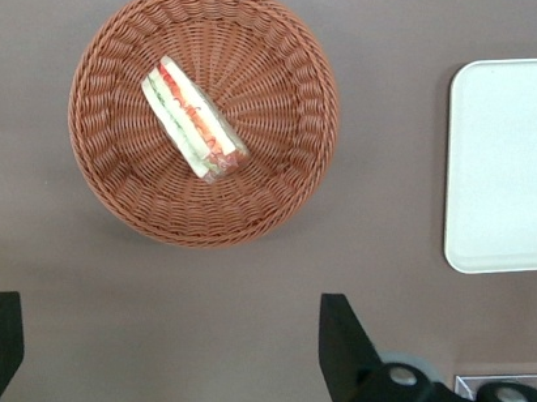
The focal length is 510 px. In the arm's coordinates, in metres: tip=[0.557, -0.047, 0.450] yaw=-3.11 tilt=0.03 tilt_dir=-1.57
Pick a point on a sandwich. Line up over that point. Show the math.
Sandwich: at (195, 118)
Going straight down, the gripper lands at: (197, 145)
Error right in the image ~ -0.003 m
Error up in the image ~ 0.025 m
Image right, in the arm's axes = (cos(yaw), sin(yaw)) = (cos(-3.11), sin(-3.11)) = (-1.000, -0.032)
Image up, in the arm's axes = (-sin(yaw), cos(yaw)) = (0.032, -1.000)
Move = error right * image right + error up * image up = -0.003 * (-1.000, -0.032) + 0.025 * (0.032, -1.000) = (0.004, -0.025) m
Goal = tip + move = (0.557, -0.047) + (0.004, -0.025) = (0.561, -0.072) m
Distance to move = sqrt(0.004**2 + (-0.025)**2) = 0.025 m
Already lined up (within 0.02 m)? 0.025 >= 0.02, so no
